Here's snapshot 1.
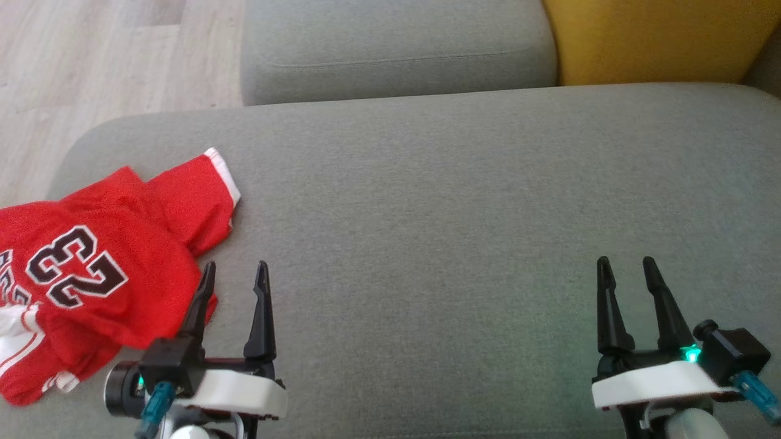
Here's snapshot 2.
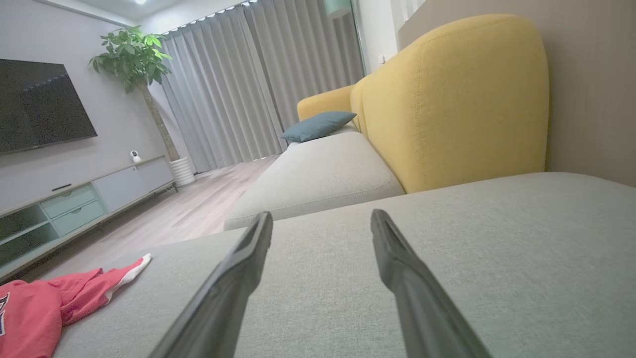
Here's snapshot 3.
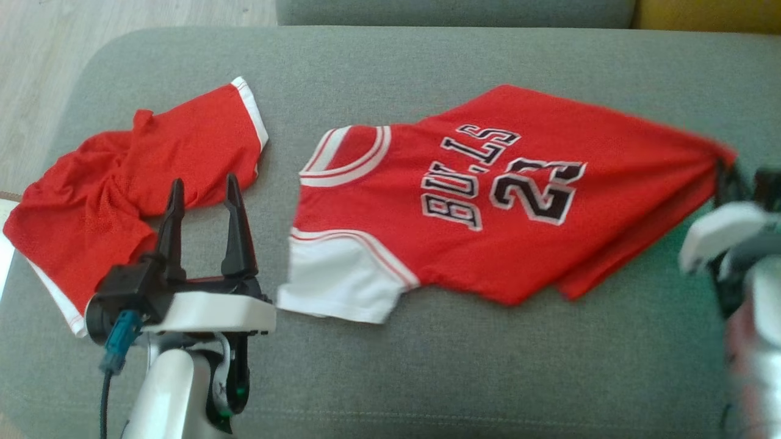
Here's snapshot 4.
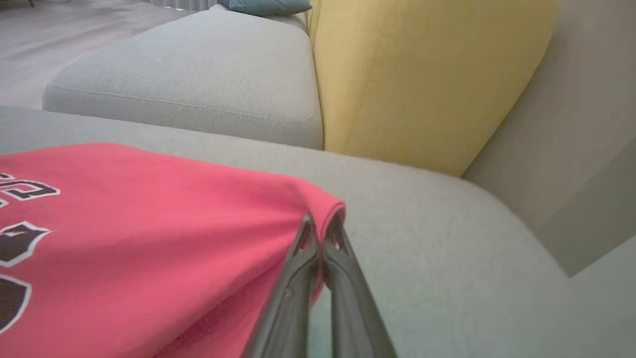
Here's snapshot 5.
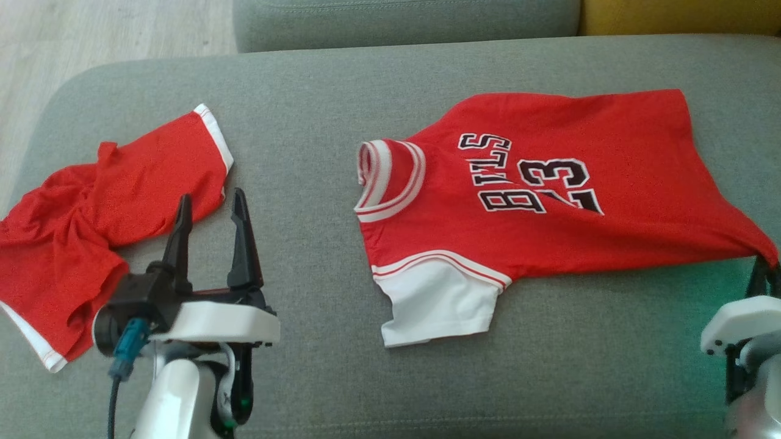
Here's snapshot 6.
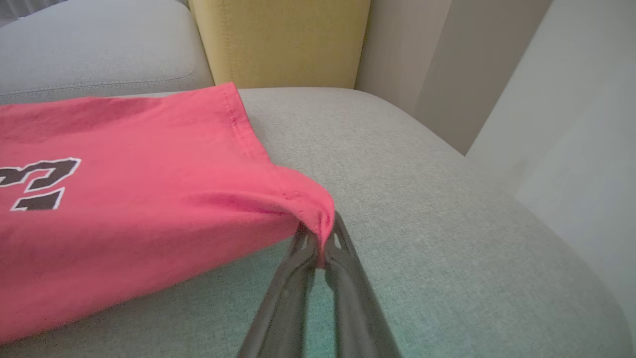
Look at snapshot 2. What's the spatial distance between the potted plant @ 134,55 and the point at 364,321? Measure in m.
3.76
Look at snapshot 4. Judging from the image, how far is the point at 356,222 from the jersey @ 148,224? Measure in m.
0.18
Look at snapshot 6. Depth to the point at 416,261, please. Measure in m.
0.18
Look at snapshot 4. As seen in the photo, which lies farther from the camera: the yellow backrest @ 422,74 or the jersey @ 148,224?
yellow backrest
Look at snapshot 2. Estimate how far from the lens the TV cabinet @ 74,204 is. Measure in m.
1.90
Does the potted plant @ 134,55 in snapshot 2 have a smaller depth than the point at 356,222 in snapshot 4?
Nope
